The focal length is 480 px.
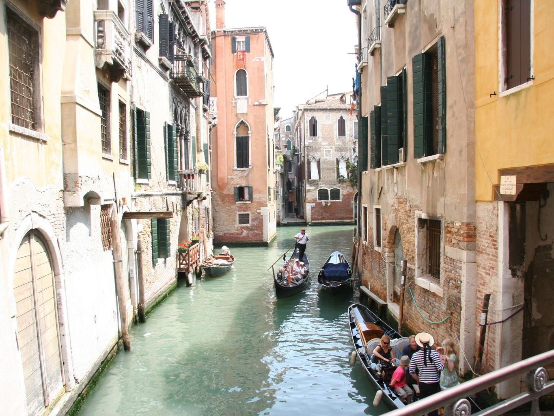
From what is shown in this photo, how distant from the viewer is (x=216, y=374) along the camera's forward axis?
718 centimetres

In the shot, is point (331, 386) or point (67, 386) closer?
point (67, 386)

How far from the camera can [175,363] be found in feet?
24.9

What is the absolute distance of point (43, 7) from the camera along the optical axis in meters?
5.00

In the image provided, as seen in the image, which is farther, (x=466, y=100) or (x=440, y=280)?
(x=440, y=280)

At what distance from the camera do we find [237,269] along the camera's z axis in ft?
54.3

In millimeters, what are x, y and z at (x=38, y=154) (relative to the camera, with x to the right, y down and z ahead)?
(-2475, -550, 4987)

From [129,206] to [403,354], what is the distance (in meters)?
5.39

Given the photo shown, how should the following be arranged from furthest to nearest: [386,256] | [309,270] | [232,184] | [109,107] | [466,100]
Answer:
[232,184] → [309,270] → [386,256] → [109,107] → [466,100]

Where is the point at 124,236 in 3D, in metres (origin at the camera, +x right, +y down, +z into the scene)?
(-2.89, 0.54, 9.06)

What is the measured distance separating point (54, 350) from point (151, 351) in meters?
2.82

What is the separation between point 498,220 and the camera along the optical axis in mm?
4859

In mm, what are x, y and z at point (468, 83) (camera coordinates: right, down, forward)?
(2142, -1394, 5284)

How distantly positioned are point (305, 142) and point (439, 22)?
27.2 meters

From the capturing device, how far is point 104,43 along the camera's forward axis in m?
6.66

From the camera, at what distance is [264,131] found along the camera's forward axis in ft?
77.3

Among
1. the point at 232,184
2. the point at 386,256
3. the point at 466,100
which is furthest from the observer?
the point at 232,184

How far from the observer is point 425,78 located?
21.5ft

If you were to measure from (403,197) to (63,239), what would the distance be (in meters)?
5.15

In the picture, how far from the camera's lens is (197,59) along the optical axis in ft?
54.8

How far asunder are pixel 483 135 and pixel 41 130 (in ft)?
15.6

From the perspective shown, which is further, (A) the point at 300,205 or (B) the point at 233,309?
(A) the point at 300,205

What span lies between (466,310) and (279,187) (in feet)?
102
